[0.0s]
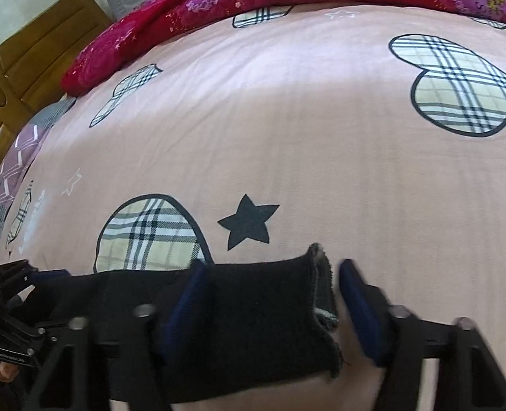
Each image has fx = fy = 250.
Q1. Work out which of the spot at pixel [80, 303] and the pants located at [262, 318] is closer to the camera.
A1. The pants located at [262, 318].

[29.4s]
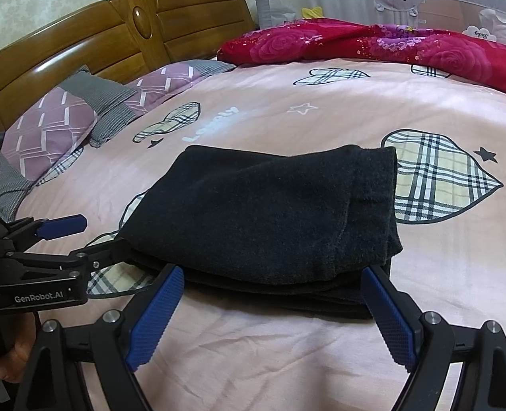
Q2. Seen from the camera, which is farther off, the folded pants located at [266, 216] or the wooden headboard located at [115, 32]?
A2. The wooden headboard.

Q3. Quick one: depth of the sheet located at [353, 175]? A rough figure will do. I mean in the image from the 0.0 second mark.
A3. Around 166 millimeters.

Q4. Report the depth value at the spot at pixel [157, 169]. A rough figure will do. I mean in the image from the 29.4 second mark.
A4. Around 392 millimeters.

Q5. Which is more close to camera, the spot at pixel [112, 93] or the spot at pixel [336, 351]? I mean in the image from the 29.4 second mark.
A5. The spot at pixel [336, 351].

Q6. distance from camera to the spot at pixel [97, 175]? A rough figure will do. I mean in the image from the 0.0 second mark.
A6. Around 302 millimeters.

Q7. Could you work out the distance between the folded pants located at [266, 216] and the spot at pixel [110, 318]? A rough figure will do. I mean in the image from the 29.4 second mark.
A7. Around 120 millimeters.

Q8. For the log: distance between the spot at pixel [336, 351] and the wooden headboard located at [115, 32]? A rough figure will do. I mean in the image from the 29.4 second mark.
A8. Around 1263 millimeters.

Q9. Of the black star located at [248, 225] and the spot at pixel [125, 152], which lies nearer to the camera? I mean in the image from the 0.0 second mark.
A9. The black star located at [248, 225].

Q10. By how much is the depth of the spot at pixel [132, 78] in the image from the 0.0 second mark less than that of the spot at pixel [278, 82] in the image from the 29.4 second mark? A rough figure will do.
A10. 150 millimeters.

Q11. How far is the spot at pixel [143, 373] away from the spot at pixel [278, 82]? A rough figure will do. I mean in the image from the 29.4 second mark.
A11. Around 681 millimeters.

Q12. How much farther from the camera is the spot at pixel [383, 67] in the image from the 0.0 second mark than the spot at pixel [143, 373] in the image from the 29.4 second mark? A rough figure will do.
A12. 65 millimeters.

